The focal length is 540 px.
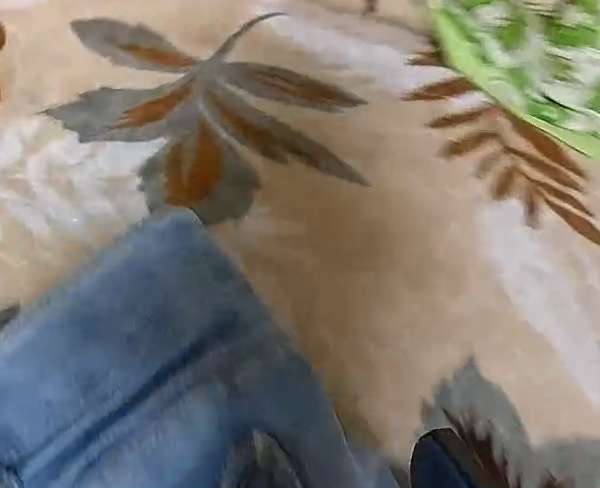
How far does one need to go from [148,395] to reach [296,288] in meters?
0.096

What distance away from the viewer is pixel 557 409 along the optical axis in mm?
242

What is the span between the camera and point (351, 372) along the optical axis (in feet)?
0.784

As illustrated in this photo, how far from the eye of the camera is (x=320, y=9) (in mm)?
289

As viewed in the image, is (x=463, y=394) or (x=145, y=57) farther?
(x=145, y=57)

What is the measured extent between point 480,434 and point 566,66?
19.6cm

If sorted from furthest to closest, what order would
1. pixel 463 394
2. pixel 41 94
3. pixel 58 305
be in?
pixel 41 94, pixel 463 394, pixel 58 305

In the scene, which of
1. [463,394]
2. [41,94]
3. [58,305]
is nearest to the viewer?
[58,305]

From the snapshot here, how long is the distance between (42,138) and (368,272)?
0.595ft

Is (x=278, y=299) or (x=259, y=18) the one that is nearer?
(x=278, y=299)

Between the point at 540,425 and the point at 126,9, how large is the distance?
1.058 ft

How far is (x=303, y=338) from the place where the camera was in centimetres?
24.2

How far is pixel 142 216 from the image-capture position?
25.1 centimetres

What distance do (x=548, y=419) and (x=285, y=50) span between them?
0.772ft

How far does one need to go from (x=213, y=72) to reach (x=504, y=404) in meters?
0.226

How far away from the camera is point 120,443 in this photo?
165mm

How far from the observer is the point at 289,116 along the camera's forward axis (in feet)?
0.905

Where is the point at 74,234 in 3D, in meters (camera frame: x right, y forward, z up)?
(-0.108, 0.245, 0.005)

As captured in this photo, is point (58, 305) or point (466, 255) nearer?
point (58, 305)

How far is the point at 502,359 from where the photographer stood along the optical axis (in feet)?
0.811

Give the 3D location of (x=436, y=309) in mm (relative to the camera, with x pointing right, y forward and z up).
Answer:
(66, 251, -30)

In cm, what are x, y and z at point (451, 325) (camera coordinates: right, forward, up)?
(7.3, 25.0, -3.7)

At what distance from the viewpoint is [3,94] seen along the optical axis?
266 mm
